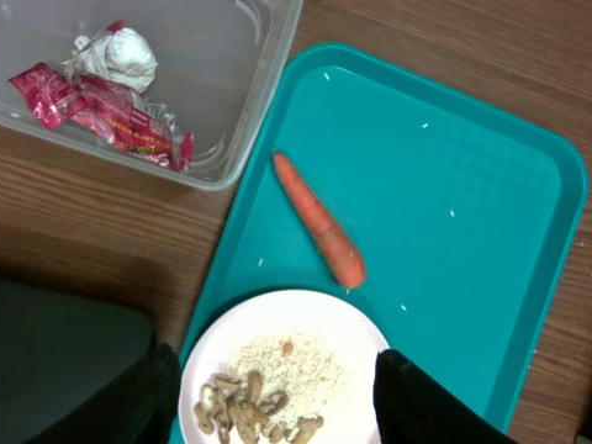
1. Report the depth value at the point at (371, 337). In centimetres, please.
Depth: 34.5 cm.
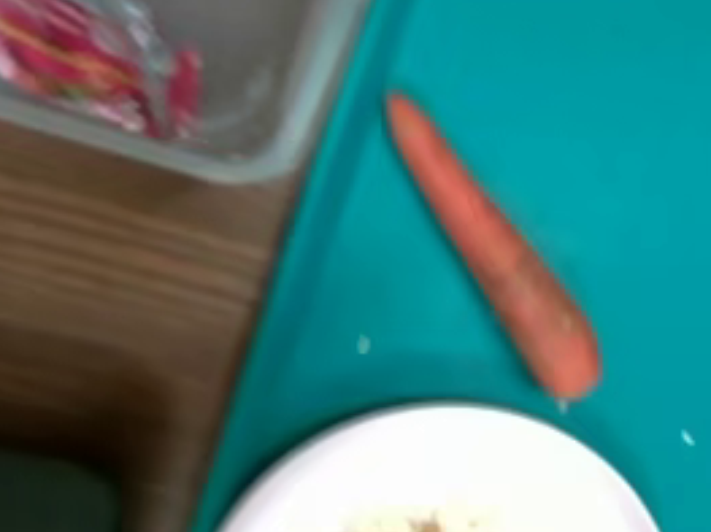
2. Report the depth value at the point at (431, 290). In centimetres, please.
Depth: 33.5 cm.
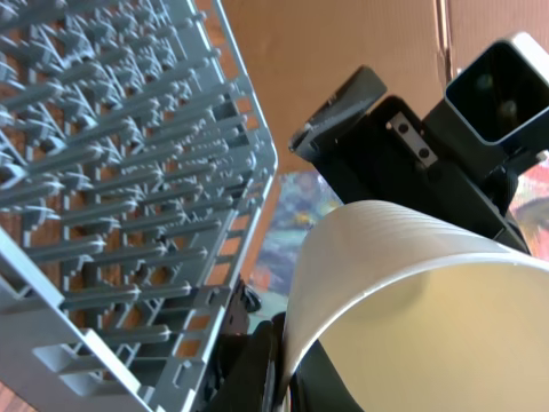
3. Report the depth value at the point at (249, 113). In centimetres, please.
Depth: 63.4 cm.
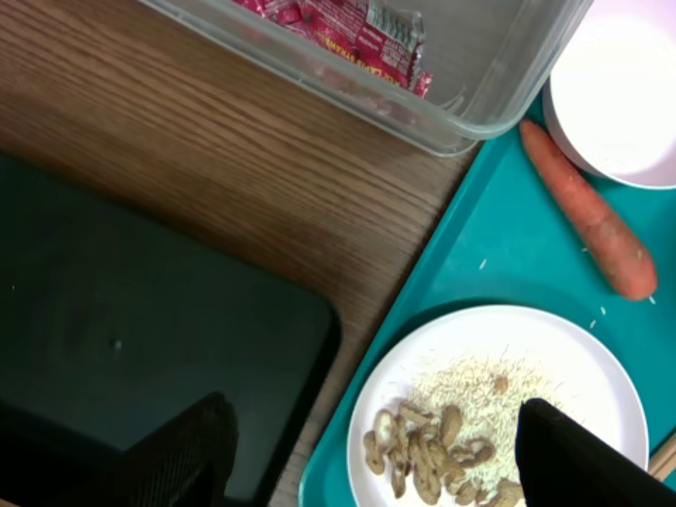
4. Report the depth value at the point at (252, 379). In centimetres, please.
Depth: 30.1 cm.
